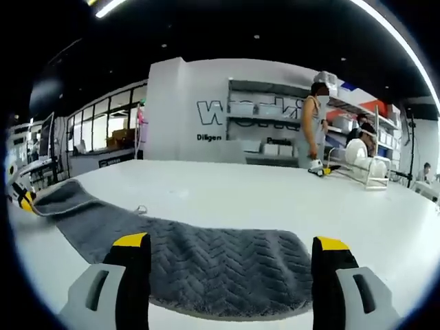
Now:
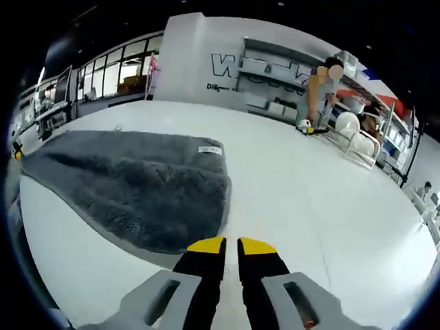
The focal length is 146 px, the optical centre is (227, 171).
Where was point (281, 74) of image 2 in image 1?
[269, 112]
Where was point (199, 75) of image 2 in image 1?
[188, 126]
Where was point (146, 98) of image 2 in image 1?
[136, 154]
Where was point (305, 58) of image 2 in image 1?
[289, 90]
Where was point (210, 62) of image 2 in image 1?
[197, 110]
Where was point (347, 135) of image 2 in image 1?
[363, 165]
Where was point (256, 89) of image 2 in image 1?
[246, 132]
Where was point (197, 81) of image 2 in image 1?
[187, 133]
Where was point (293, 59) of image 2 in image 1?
[277, 93]
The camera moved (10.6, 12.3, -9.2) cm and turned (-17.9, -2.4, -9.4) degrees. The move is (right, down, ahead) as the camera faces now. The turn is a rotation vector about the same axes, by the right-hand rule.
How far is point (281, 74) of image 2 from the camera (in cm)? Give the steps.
In image 1: (269, 112)
Lens distortion: too large to triangulate
Depth: about 184.2 cm
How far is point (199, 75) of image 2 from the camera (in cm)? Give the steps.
In image 1: (188, 126)
Lens distortion: too large to triangulate
Depth: about 230.4 cm
